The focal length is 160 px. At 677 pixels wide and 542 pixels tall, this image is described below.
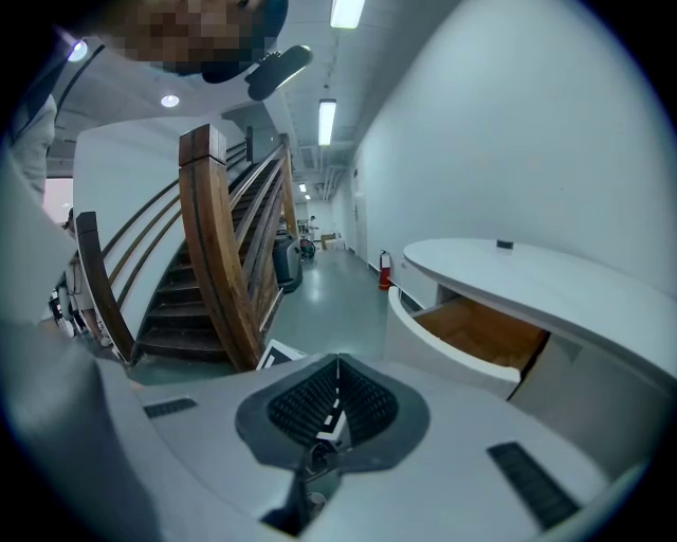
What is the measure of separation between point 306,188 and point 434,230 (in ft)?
13.798

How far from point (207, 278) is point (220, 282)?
0.200ft

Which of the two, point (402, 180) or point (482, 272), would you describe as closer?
point (482, 272)

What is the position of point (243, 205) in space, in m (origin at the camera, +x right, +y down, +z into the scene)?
(-0.740, -0.525, 1.081)

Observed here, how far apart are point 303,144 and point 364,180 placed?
5.019 feet

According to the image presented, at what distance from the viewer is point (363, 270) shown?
2640 millimetres

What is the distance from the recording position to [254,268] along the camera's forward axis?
3.975 feet

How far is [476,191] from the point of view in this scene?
2.022 feet

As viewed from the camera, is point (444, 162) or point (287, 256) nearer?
point (444, 162)

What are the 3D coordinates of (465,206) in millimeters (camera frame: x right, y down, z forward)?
(696, -367, 710)

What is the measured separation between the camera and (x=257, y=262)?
1262 mm

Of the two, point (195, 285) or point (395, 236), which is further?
point (395, 236)

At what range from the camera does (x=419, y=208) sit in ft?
3.776

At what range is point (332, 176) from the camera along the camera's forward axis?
3821mm

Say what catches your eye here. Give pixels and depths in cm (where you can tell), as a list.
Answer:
- open drawer (465, 332)
- wooden staircase (222, 254): 54.4 cm

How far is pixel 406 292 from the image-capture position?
1.524m

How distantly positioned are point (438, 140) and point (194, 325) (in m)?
2.239

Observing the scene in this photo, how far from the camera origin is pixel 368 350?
3.298ft
